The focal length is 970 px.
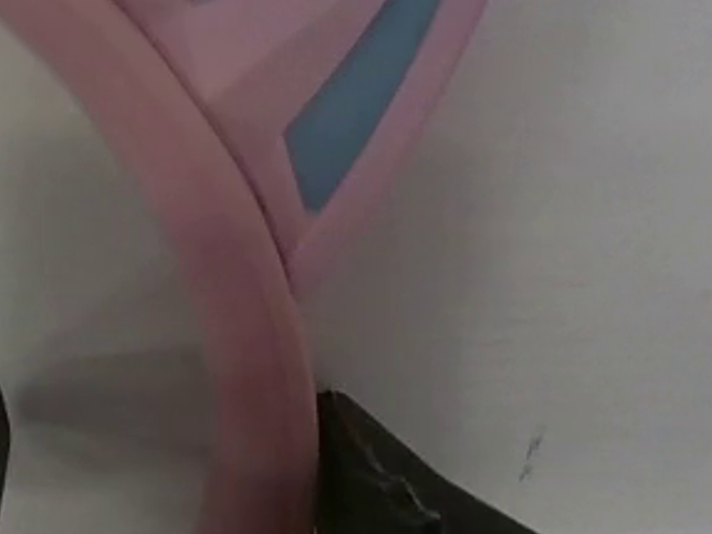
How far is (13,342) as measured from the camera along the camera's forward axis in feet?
0.47

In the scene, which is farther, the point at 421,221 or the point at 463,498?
the point at 421,221

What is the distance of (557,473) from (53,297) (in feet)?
0.27

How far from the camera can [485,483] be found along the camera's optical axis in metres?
0.16

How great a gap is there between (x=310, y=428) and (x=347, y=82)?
48mm

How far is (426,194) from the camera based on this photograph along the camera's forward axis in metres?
0.14

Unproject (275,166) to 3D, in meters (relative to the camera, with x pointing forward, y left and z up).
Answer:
(0.113, 0.009, 0.012)

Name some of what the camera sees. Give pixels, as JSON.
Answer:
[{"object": "pink band", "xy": [223, 270]}]

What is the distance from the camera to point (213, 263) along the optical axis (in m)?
0.12

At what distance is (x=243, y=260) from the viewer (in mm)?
117

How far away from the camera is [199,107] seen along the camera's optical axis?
10.9 centimetres

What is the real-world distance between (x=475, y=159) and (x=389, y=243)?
0.02 m

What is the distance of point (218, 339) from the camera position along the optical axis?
12.4cm

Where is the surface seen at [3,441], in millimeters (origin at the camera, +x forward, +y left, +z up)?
(142, 54, -27)

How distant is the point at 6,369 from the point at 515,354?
0.08 metres

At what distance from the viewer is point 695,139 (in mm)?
140

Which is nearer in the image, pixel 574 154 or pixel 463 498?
pixel 463 498

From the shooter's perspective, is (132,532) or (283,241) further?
(132,532)
